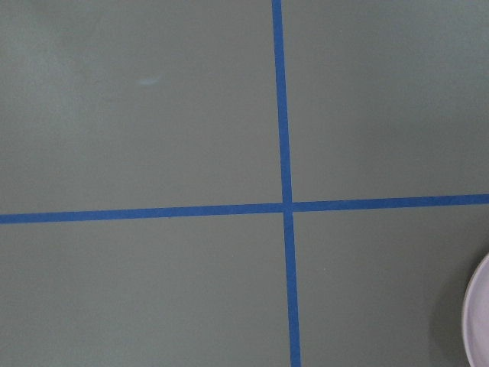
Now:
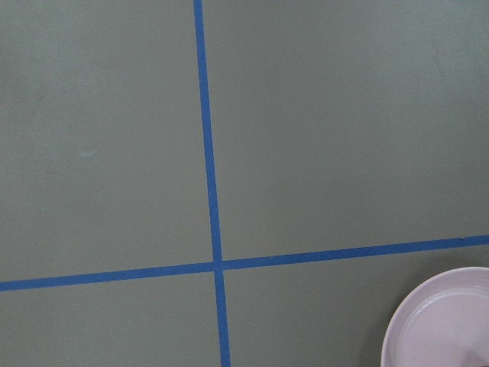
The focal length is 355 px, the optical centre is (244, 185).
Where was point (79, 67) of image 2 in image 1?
out of view
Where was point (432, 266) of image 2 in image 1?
out of view
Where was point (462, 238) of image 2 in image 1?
out of view
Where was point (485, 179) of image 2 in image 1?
out of view
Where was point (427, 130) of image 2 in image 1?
out of view
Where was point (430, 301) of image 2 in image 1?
out of view
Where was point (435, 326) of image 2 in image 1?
out of view
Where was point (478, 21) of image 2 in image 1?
out of view
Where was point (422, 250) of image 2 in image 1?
out of view
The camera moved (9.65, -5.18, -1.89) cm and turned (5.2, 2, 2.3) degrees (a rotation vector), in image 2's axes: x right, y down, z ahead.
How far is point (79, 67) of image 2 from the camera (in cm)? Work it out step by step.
Same point in image 1: out of view, so can't triangulate
Depth ≈ 42.3 cm
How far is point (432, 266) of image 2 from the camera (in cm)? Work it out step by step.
Same point in image 1: out of view, so can't triangulate
Depth ≈ 38.3 cm
